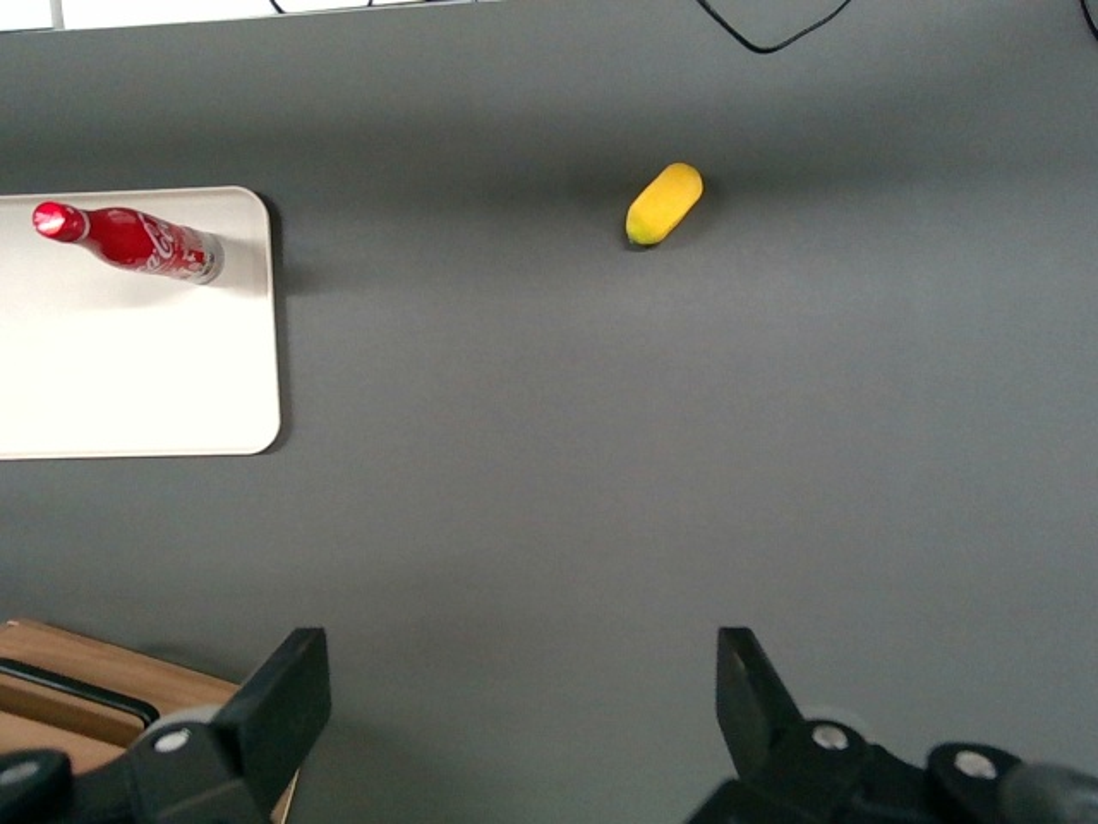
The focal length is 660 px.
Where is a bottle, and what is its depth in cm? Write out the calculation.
Position in the image: (134, 241)
Edges: (34, 209), (221, 268)
Apparent size = sqrt((221 - 34)^2 + (268 - 209)^2) = 196 px
True size: about 17.4 cm
Depth = focal length * true size / apparent size = 660 * 17.4 / 196 = 58.6 cm
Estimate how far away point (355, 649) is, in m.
0.688
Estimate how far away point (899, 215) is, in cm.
63.6
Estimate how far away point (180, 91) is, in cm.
65.3
